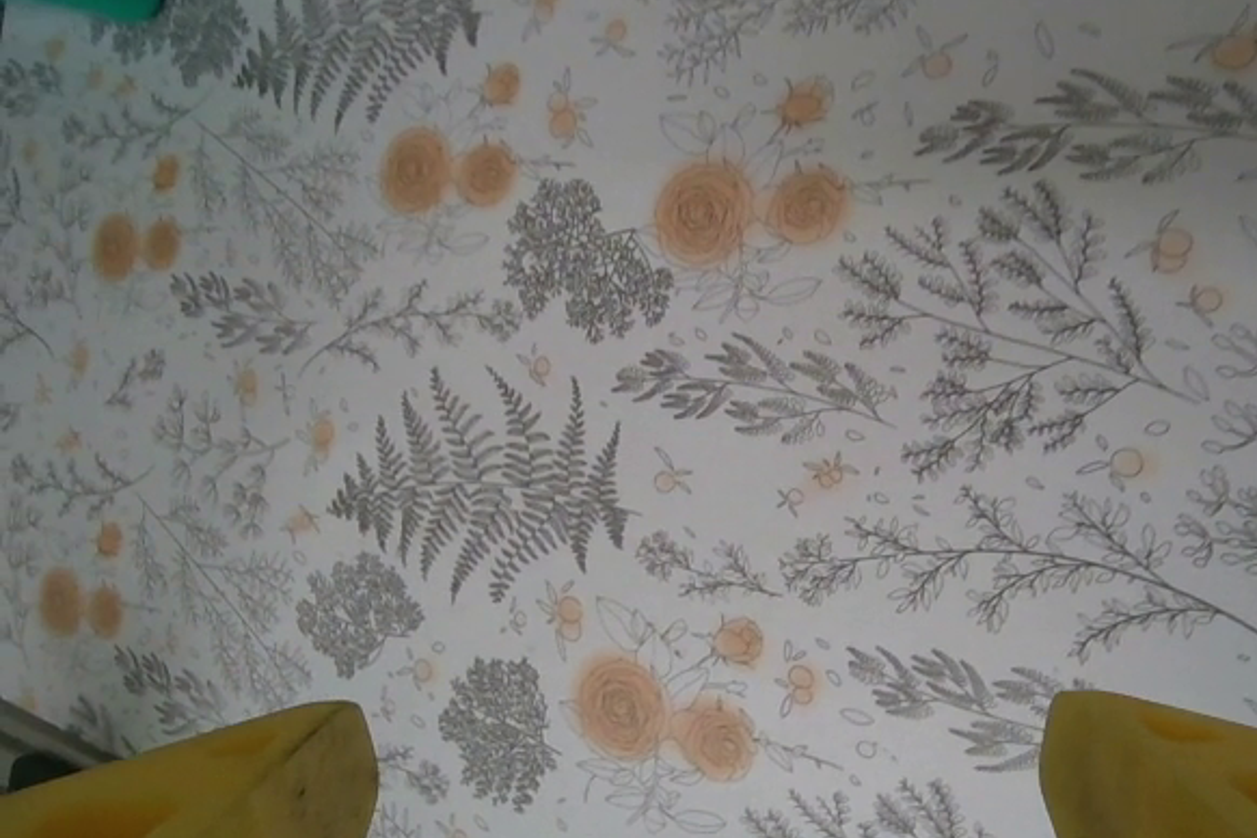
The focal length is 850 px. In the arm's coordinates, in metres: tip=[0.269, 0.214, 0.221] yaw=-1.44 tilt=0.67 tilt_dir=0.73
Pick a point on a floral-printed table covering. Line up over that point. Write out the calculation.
Floral-printed table covering: at (694, 350)
Where the gripper would land: (957, 574)
Gap right in the image ≈ -0.092 m
Gap up in the image ≈ 0.083 m
Image right, in the arm's axes = (cos(yaw), sin(yaw)) = (cos(-1.44), sin(-1.44)) = (0.130, -0.991)
Image up, in the arm's axes = (-sin(yaw), cos(yaw)) = (0.991, 0.130)
Move = gap right × image right + gap up × image up = -0.092 × (0.130, -0.991) + 0.083 × (0.991, 0.130) = (0.070, 0.102) m
Target = tip + move = (0.269, 0.214) + (0.070, 0.102) = (0.339, 0.316) m
Distance to move = √(0.070² + 0.102²) = 0.124 m
Lined up to begin with (within 0.02 m)? 0.124 ≥ 0.02, so no
